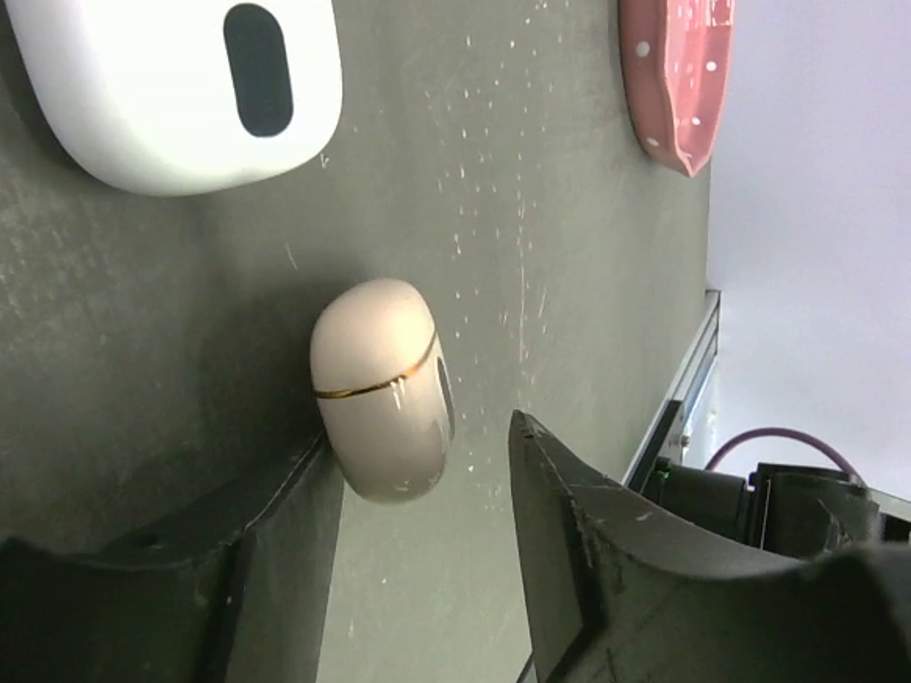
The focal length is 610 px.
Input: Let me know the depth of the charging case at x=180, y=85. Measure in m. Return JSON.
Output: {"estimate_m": 0.083}
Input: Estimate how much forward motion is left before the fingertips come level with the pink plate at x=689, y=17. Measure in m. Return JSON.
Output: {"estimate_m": 0.325}
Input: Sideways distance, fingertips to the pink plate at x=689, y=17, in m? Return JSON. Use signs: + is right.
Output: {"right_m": 0.166}
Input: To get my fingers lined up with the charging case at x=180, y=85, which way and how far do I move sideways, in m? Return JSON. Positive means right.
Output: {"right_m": -0.034}
